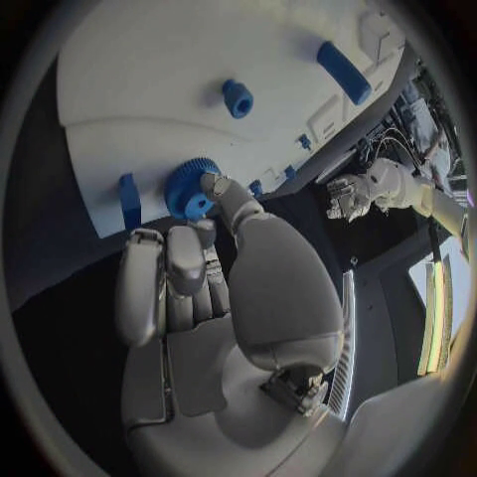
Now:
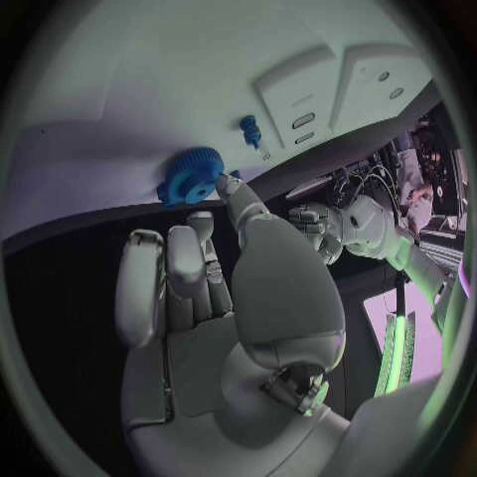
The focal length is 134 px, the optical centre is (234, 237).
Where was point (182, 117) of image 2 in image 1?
[280, 142]
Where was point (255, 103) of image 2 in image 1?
[307, 128]
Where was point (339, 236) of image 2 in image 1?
[367, 194]
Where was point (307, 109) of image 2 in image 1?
[330, 121]
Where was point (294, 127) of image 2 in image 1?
[324, 131]
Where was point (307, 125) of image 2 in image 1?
[331, 127]
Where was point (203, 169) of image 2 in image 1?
moved
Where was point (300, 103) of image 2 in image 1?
[327, 121]
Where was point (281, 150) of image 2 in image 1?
[317, 145]
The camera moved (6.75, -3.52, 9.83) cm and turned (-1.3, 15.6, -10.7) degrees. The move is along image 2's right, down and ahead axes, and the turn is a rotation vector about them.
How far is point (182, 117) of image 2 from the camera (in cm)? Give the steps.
In image 1: (280, 142)
Lens distortion: too large to triangulate
Depth ≈ 6.8 cm
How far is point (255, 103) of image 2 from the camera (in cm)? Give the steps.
In image 1: (307, 128)
Lens distortion: too large to triangulate
Depth ≈ 7.7 cm
